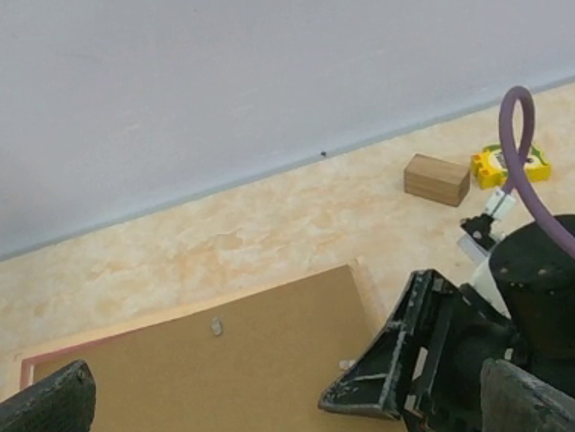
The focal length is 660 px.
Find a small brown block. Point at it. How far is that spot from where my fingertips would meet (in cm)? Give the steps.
Where the fingertips would meet: at (287, 377), depth ≈ 14.9 cm
Small brown block: at (435, 178), depth ≈ 65.3 cm
Ahead = object depth - fingertip depth = 65.3 - 14.9 = 50.4 cm
Right of the fingertips ≈ 14.7 cm
Down from the fingertips ≈ -13.2 cm
Distance = √(ahead² + right² + down²) = √(50.4² + 14.7² + (-13.2)²) = 54.1 cm
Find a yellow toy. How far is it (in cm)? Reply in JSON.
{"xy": [479, 171], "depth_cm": 66.9}
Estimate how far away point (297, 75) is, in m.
0.685
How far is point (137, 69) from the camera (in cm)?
63.2
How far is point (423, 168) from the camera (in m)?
0.664
